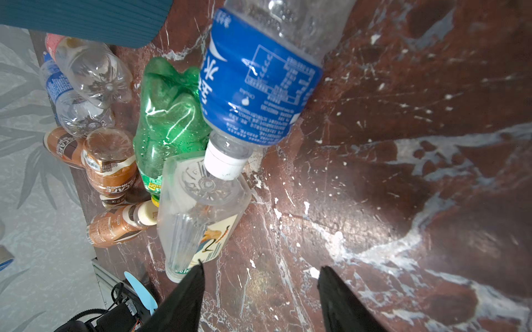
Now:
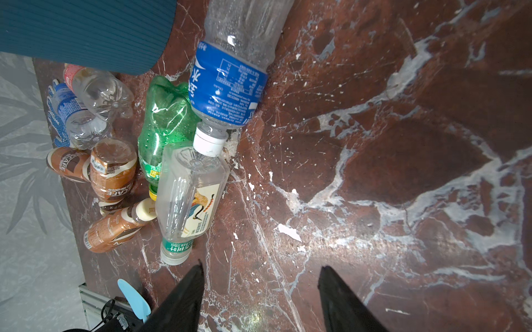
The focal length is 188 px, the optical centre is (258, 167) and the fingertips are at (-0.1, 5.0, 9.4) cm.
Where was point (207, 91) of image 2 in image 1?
[228, 98]
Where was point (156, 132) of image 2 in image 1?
[153, 140]
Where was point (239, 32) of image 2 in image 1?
out of view
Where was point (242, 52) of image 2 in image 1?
[294, 33]
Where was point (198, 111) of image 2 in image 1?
[213, 125]
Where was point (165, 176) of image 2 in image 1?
[166, 196]
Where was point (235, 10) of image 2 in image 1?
out of view
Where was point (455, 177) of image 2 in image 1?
out of view
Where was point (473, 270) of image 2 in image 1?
out of view
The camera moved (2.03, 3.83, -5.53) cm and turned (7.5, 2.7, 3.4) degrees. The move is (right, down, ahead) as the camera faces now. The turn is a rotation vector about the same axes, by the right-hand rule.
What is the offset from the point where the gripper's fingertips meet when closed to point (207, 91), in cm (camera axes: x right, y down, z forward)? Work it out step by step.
In image 1: (228, 98)
Lens distortion: small
Without the rotation = (228, 98) rotated by (-7.5, -2.7, -3.4) degrees = (217, 126)
Disparity in y = 126 - 91 = 35 px
Pixels from centre = 126 - 167 = -41 px
Depth = (focal length · move down - pixels from centre · move ahead) / disparity = (188 · 3.83 - (-41) · (-5.53)) / 35 = (720.04 - 226.73) / 35 = 493.31 / 35 = 14.1 cm
Right of the camera ≈ -3.9 cm
Down from the camera ≈ -5.4 cm
From the fingertips = (right, down, depth) - fingertips = (-3.9, -5.4, 14.1) - (-0.1, 5.0, 9.4) = (-3.8, -10.4, 4.7) cm
If I closed now, would that point be between the fingertips? no
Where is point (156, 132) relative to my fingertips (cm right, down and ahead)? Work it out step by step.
In image 1: (153, 140)
Lens distortion: small
Without the rotation = (153, 140) rotated by (-7.5, -2.7, -3.4) degrees = (141, 171)
Disparity in y = 171 - 132 = 39 px
Pixels from centre = 171 - 167 = 4 px
Depth = (focal length · move down - pixels from centre · move ahead) / disparity = (188 · 3.83 - 4 · (-5.53)) / 39 = (720.04 - (-22.12)) / 39 = 742.16 / 39 = 19.0 cm
Right of the camera ≈ -10.3 cm
Down from the camera ≈ -3.3 cm
From the fingertips = (right, down, depth) - fingertips = (-10.3, -3.3, 19.0) - (-0.1, 5.0, 9.4) = (-10.2, -8.3, 9.6) cm
If I closed now, would that point be between the fingertips? no
